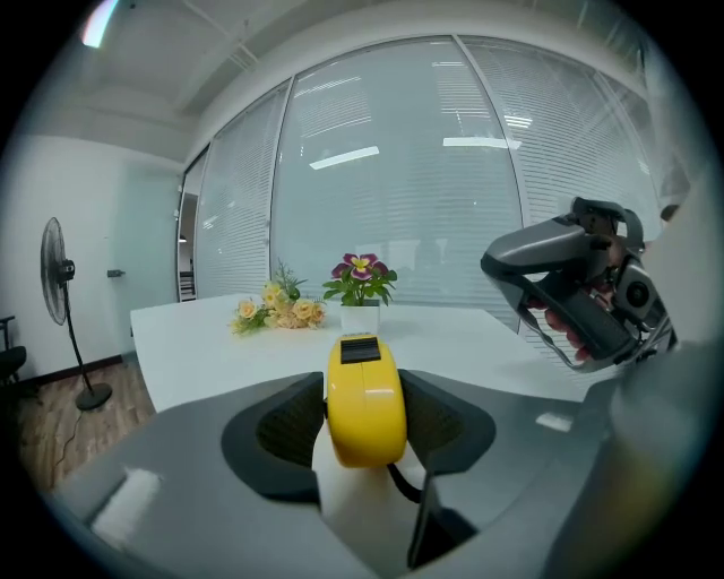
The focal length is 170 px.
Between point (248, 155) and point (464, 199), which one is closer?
point (464, 199)

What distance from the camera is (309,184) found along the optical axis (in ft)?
2.305

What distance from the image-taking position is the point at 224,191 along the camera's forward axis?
37.43 inches

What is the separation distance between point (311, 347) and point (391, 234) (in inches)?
19.10

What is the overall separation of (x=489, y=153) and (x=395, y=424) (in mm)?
812

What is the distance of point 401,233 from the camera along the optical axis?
591 millimetres

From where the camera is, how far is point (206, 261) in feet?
3.545

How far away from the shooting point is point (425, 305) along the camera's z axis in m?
0.585

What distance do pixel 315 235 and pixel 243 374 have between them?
0.635 m

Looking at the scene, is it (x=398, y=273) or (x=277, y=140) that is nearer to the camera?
(x=398, y=273)

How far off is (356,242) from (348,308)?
43.2 centimetres

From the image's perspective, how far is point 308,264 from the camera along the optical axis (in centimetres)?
74.1

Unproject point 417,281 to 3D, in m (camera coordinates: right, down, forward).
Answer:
(0.199, -0.028, 0.588)

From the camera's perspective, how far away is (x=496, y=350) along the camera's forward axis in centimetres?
23.5

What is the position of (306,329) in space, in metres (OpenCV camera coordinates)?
(-0.122, 0.089, 0.356)

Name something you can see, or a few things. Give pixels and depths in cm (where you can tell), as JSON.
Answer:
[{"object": "yellow tape measure", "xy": [365, 425], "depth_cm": 6.6}, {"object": "standing fan", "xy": [63, 304]}]

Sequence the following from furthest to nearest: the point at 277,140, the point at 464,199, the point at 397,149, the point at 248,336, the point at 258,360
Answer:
the point at 277,140, the point at 397,149, the point at 464,199, the point at 248,336, the point at 258,360

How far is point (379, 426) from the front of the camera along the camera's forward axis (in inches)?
2.60
